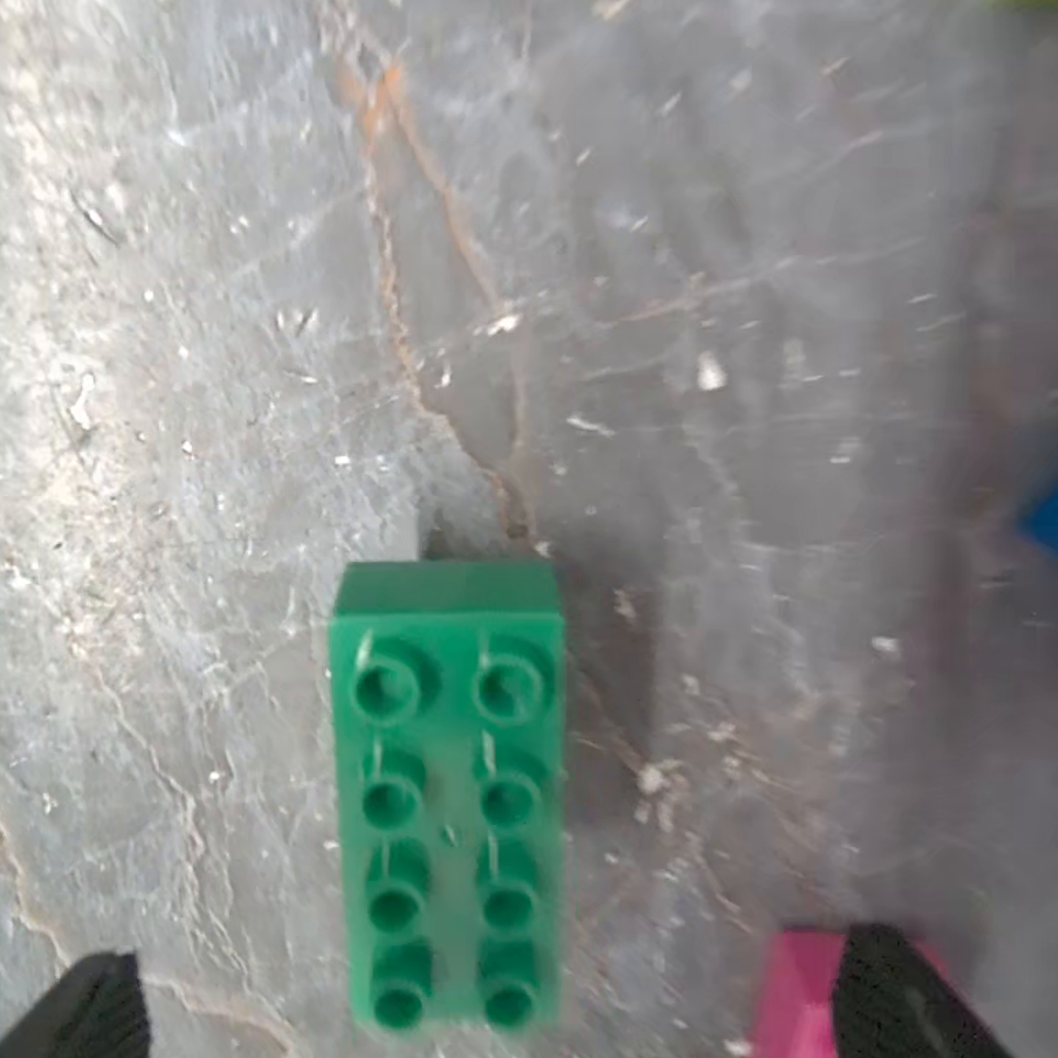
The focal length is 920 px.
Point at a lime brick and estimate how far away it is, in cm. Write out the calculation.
Location: (447, 635)
Opposite edges: (340, 796), (561, 796)
Size in the image = 561 - 340 = 221 px
Actual size: about 3.0 cm
Distance from the camera = focal length * actual size / size in the image = 920 * 3.0 / 221 = 12.5 cm
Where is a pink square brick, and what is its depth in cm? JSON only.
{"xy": [794, 1023], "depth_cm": 16.9}
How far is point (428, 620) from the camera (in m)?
0.121
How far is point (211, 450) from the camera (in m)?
0.154
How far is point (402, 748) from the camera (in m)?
0.126
